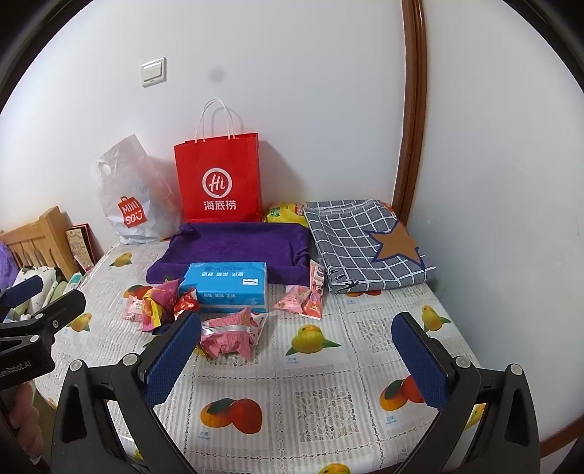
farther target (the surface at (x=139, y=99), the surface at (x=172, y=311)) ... The surface at (x=139, y=99)
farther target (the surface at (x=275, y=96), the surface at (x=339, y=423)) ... The surface at (x=275, y=96)
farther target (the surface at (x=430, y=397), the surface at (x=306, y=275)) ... The surface at (x=306, y=275)
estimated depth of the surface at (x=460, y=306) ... 46.0 centimeters
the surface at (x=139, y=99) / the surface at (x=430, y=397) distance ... 85.1 centimeters
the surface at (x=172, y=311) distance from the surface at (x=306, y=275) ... 26.1 centimeters
